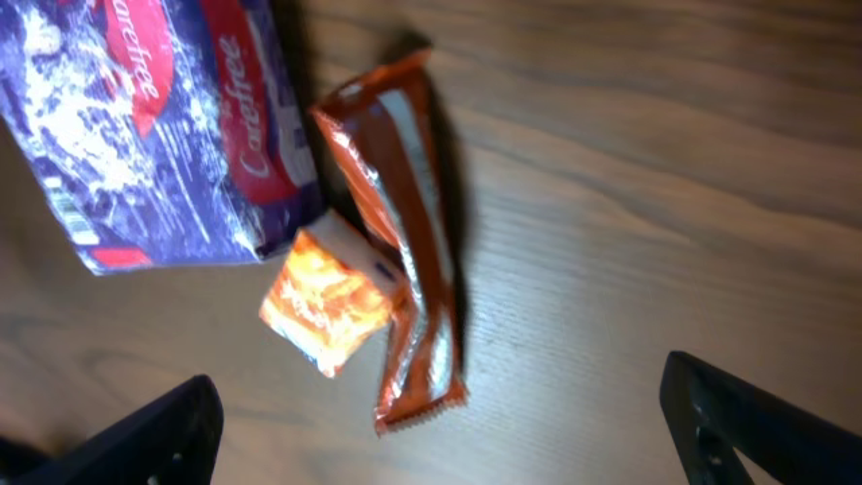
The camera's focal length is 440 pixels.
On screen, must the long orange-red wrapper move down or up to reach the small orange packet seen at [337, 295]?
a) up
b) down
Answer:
b
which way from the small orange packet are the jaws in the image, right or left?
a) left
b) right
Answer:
b
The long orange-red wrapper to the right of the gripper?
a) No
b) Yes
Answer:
a
